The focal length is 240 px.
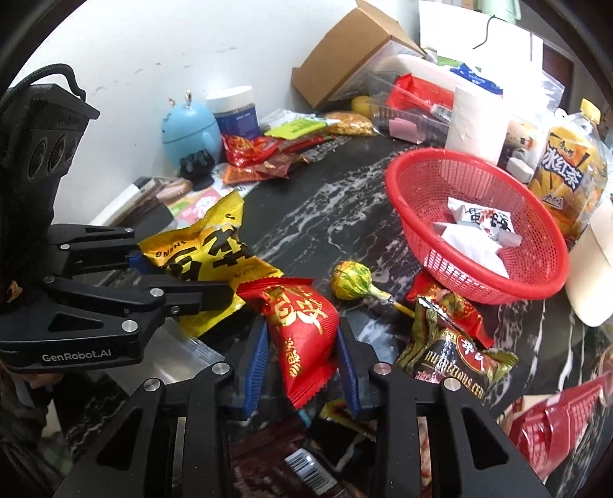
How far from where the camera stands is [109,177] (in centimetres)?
24.8

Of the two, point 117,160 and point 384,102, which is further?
point 384,102

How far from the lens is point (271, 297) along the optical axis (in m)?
0.111

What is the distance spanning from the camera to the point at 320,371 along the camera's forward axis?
0.329 ft

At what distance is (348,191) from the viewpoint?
247 mm

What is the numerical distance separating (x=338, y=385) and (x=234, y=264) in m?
0.094

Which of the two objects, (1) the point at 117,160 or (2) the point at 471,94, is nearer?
(2) the point at 471,94

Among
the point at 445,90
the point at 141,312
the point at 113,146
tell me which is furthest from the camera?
the point at 445,90

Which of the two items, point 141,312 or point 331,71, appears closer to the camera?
point 141,312

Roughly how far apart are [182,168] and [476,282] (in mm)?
328

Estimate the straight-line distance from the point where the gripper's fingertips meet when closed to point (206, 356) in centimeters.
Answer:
7.4

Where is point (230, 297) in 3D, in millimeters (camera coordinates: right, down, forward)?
(-41, 21, 130)

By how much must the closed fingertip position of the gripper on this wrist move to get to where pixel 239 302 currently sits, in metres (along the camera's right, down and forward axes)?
(-0.038, -0.012, 0.007)

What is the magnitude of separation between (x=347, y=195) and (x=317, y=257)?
3.63 inches

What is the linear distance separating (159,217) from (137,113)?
0.586 ft

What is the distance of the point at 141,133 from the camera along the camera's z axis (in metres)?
0.254

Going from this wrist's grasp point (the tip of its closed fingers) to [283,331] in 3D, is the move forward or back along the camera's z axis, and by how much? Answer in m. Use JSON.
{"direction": "back", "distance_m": 0.031}

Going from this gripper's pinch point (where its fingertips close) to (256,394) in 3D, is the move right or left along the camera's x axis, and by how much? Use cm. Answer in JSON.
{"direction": "left", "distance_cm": 1.8}

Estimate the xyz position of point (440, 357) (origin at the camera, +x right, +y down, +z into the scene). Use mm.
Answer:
(65, 45, 90)

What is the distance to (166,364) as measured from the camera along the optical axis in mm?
140

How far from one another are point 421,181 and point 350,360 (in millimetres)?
194

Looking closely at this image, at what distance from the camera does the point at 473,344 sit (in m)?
0.096

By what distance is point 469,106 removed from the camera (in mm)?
164

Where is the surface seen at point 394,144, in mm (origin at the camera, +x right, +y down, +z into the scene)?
(150, -189, 328)

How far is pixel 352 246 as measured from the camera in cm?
19.6

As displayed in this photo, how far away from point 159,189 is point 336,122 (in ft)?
0.940

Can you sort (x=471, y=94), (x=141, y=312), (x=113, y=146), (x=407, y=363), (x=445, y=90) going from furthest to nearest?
(x=445, y=90) > (x=113, y=146) > (x=471, y=94) > (x=407, y=363) > (x=141, y=312)
